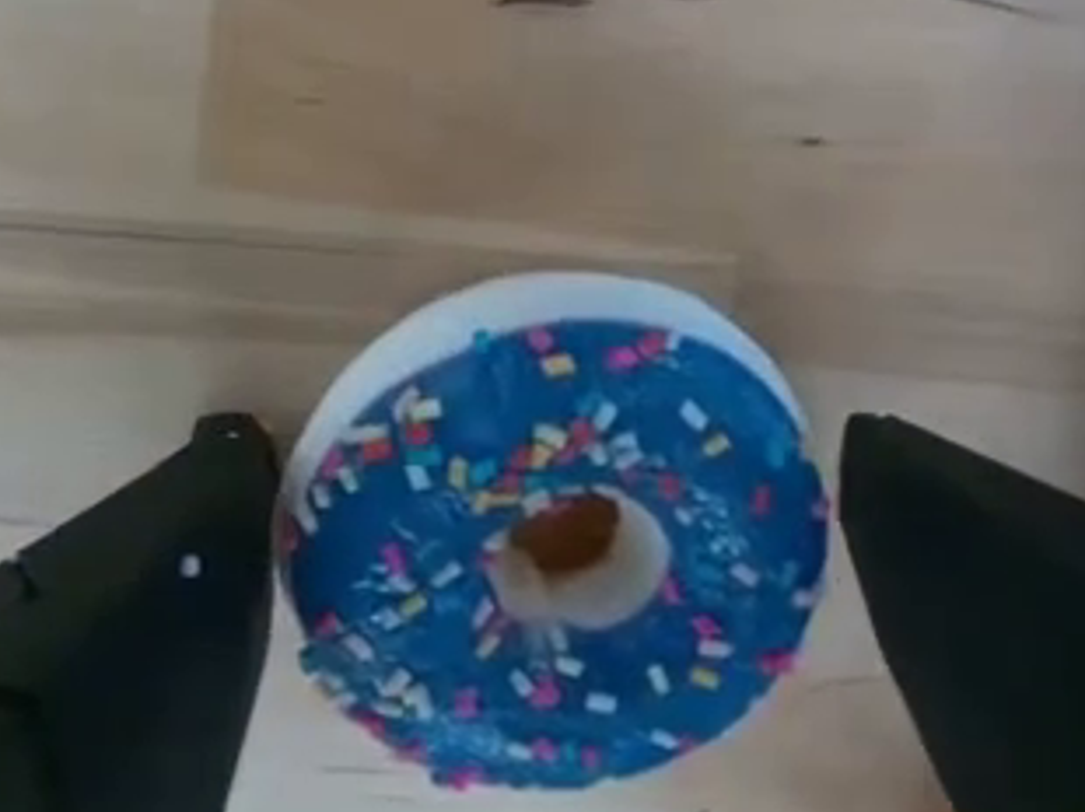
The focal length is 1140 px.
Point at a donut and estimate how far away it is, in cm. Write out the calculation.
Position in the image: (484, 533)
Opposite edges: (281, 530), (824, 530)
Span in pixels = 824 - 281 = 543 px
Physical span: about 4.6 cm
Distance from the camera = focal length * physical span / span in pixels = 1140 * 4.6 / 543 = 9.7 cm
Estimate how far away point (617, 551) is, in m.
0.104
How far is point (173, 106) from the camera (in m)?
0.096
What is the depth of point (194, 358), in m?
0.102
